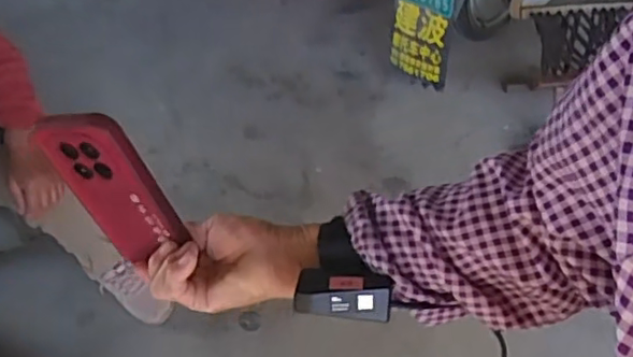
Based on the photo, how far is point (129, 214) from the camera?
1.794 feet

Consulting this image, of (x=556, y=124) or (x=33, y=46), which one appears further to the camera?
(x=33, y=46)

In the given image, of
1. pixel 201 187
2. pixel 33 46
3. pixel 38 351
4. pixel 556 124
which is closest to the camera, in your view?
pixel 556 124

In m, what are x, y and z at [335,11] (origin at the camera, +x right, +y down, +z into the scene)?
(0.060, -0.514, 2.016)

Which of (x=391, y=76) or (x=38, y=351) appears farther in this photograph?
(x=391, y=76)

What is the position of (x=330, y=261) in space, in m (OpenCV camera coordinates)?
(0.011, 0.064, 0.507)

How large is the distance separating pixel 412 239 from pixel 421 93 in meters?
1.339

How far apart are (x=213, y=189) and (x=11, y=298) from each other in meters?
0.527

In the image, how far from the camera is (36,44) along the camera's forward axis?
6.433 feet

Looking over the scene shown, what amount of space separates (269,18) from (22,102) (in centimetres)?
101.3

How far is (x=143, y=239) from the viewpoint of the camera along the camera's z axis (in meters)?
0.570

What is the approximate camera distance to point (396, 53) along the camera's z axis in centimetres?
177.5

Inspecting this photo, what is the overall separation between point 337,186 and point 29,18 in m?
1.115

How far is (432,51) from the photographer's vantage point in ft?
5.433

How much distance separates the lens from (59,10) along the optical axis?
6.843ft

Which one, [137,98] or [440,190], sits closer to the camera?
[440,190]

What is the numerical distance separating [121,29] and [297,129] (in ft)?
2.288

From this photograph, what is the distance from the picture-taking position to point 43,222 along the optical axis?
1.207 metres

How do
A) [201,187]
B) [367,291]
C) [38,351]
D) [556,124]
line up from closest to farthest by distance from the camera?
[556,124]
[367,291]
[38,351]
[201,187]

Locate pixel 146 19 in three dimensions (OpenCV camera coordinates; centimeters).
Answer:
(-53.0, -49.6, 206.3)

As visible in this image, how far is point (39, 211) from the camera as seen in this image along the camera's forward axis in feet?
3.741

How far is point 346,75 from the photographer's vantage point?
1849mm

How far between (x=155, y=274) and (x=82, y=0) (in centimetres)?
181.8
